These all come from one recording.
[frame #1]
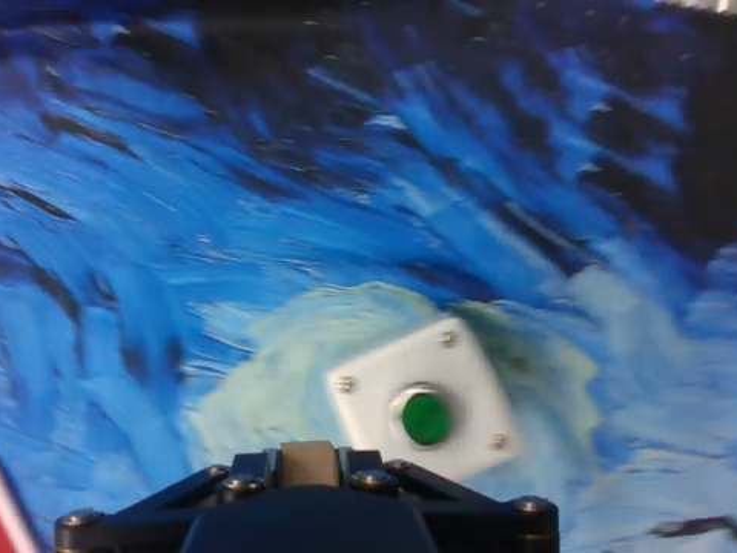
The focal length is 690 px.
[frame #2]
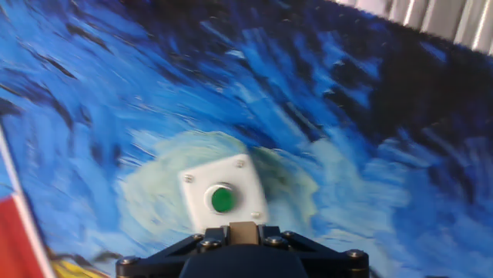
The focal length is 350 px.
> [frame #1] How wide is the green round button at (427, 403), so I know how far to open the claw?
2.1cm
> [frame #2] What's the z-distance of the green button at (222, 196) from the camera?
31.3cm
